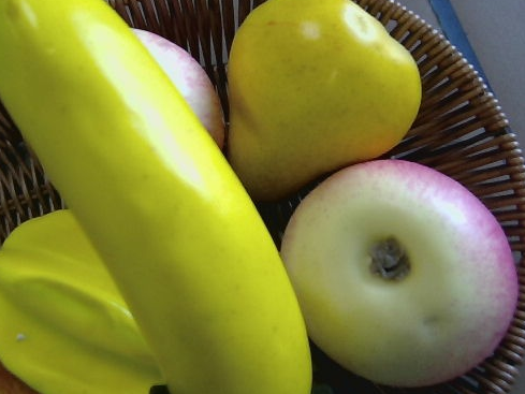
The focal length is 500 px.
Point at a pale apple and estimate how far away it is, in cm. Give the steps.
Location: (399, 262)
Edge pixels: (364, 162), (441, 381)
Apparent size = √((441 − 364)² + (381 − 162)²) = 232 px
Real size ≈ 7.5 cm
Distance from the camera = focal length × real size ÷ apparent size = 500 × 7.5 ÷ 232 = 16.2 cm
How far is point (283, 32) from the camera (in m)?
0.181
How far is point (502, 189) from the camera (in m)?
0.205
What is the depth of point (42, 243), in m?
0.198
